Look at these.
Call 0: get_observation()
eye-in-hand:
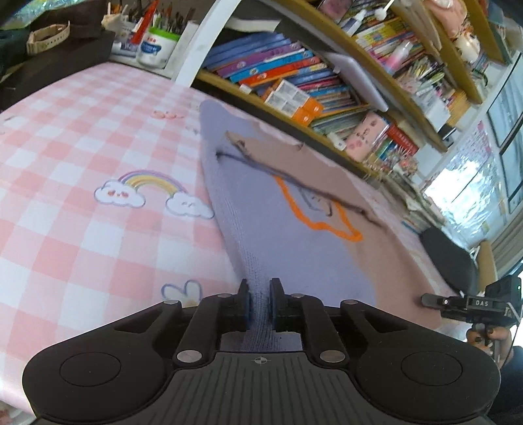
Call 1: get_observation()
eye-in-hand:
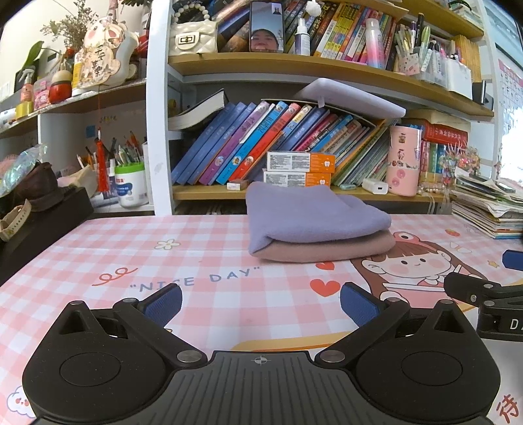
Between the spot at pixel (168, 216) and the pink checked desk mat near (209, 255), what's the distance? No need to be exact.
About 19 cm
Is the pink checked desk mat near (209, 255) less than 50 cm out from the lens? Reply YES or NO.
YES
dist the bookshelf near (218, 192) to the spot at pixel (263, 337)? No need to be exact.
About 35 cm
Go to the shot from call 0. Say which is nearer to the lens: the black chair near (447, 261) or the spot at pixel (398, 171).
The black chair near (447, 261)
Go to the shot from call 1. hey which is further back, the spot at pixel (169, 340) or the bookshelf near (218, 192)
The bookshelf near (218, 192)
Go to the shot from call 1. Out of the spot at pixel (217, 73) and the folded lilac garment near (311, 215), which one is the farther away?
The spot at pixel (217, 73)
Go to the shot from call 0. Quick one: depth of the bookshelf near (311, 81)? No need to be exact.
About 60 cm
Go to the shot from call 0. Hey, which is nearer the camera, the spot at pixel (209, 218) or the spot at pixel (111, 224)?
The spot at pixel (111, 224)
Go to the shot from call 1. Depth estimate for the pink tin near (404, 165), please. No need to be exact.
About 48 cm
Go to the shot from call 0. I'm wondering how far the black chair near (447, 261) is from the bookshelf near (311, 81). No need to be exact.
About 68 cm
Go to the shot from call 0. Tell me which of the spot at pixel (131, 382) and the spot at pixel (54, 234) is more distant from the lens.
The spot at pixel (54, 234)
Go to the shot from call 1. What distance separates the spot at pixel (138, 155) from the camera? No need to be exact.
About 61 cm
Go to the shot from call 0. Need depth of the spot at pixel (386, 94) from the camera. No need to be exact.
About 68 cm
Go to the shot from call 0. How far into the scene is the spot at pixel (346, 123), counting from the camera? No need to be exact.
About 70 cm
